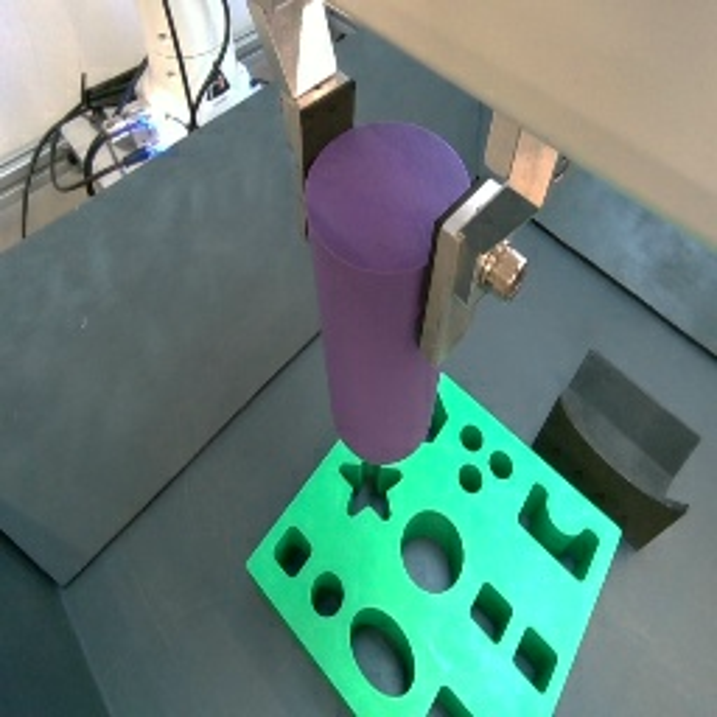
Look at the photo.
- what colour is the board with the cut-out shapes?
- bright green
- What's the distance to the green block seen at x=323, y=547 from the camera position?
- 362 mm, roughly.
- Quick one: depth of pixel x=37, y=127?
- 698 mm, roughly.
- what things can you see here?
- a cylinder held in a gripper, a board with shaped holes, a dark curved block, and some cables by a white machine
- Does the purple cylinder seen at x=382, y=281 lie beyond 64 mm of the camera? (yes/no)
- Yes
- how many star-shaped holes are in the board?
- just one
